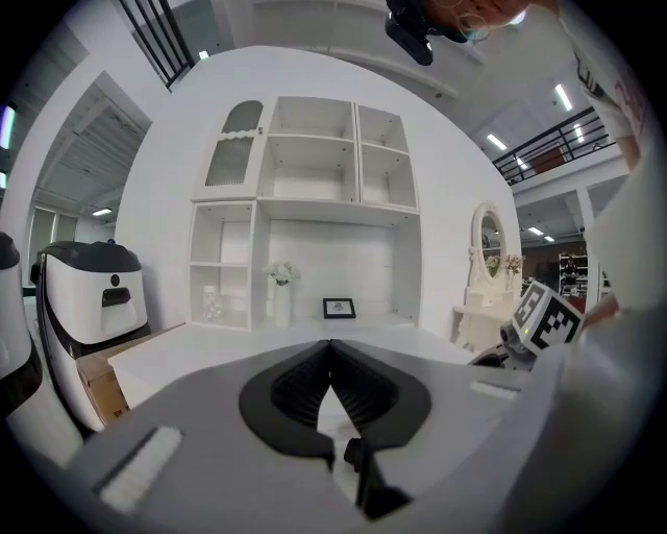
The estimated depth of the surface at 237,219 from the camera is 27.9 inches.
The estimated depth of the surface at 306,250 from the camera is 31.9 inches.
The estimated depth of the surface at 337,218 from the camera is 30.2 inches.
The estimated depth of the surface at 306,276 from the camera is 31.7 inches.
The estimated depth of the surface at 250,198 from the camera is 20.9 inches.
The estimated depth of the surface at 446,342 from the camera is 17.6 inches.
